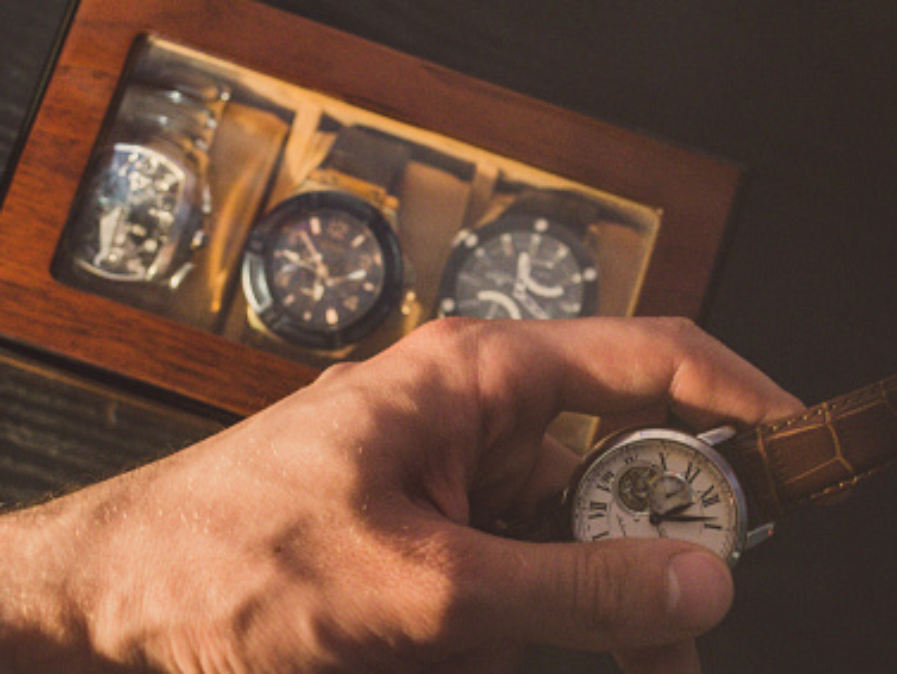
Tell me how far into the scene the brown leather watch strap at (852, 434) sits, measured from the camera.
12.4 inches

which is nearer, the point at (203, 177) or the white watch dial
the white watch dial

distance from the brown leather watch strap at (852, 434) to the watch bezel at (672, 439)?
1.7 inches

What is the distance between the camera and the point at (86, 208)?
15.0 inches

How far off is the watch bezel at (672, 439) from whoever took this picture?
12.3 inches

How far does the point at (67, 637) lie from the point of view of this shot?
12.1 inches

